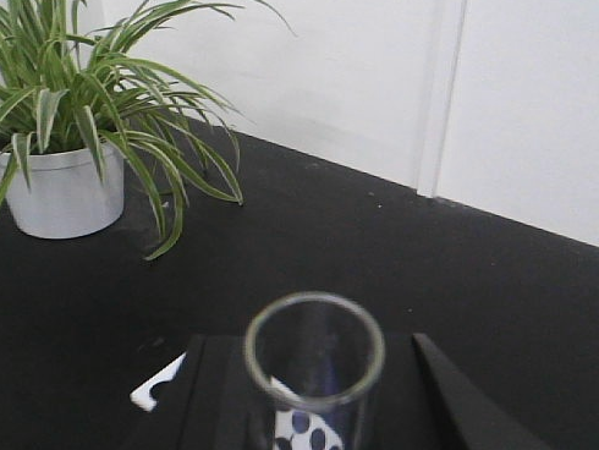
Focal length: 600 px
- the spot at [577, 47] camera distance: 29.1 in
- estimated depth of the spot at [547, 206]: 33.3 in
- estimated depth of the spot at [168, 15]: 30.1 in
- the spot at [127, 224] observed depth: 33.0 in
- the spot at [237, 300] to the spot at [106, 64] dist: 11.9 in
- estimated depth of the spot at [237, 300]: 27.7 in
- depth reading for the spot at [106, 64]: 26.3 in
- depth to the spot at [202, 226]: 33.1 in
